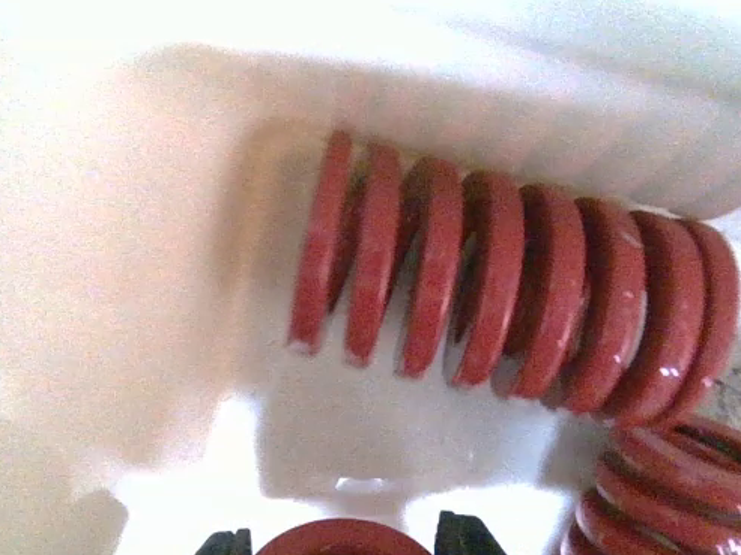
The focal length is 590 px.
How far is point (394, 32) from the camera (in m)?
0.087
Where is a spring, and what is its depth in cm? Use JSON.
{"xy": [591, 306], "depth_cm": 7.5}
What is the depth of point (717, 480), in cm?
8.2
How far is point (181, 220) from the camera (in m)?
0.097
